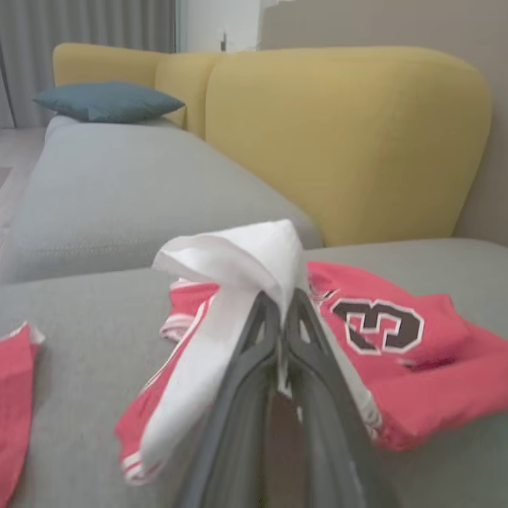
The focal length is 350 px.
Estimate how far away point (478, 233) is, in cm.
79.2
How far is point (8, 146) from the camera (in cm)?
230.5
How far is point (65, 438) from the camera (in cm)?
20.3
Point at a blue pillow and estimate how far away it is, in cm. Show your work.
Position in the image: (116, 101)
Opposite edges: (35, 102), (182, 102)
Size in pixels = 182 - 35 = 147 px
Actual size ~ 63.6 cm
Depth = focal length * actual size / size in pixels = 350 * 63.6 / 147 = 151.4 cm
